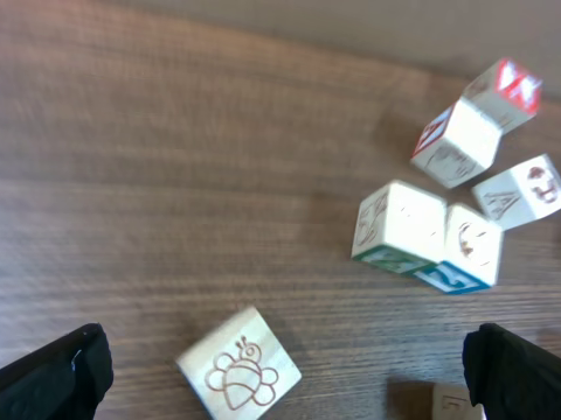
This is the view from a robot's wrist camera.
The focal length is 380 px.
Query: Compute the position of the drawn bee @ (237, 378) relative to the camera in millimeters. Axis convention: x right, y down, z forward.
Result: (-19, 57, 128)
